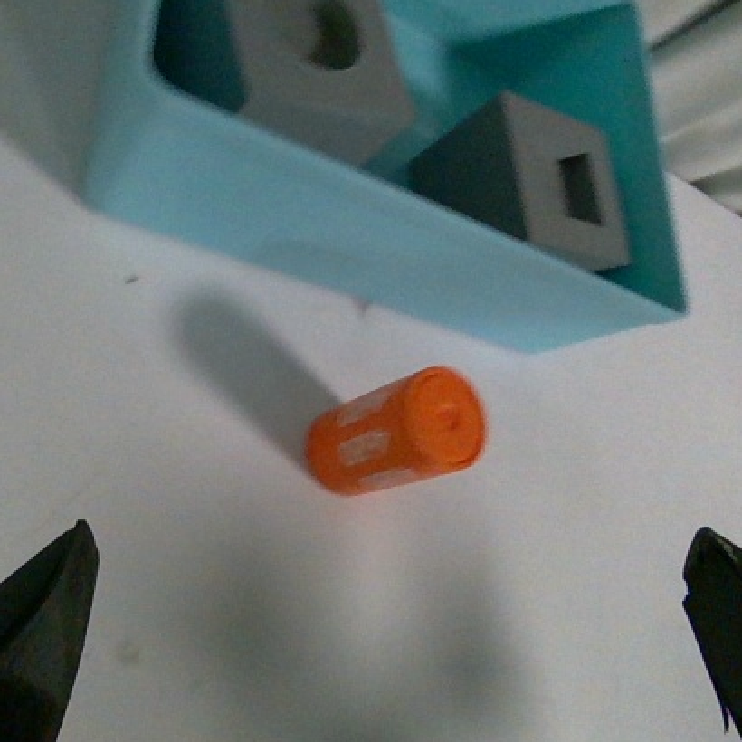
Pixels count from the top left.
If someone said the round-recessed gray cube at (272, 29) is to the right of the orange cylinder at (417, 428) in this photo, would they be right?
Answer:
no
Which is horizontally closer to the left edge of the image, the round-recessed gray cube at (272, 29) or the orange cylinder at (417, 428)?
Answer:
the round-recessed gray cube
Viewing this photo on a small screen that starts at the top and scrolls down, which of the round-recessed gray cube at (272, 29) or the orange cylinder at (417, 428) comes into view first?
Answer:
the round-recessed gray cube
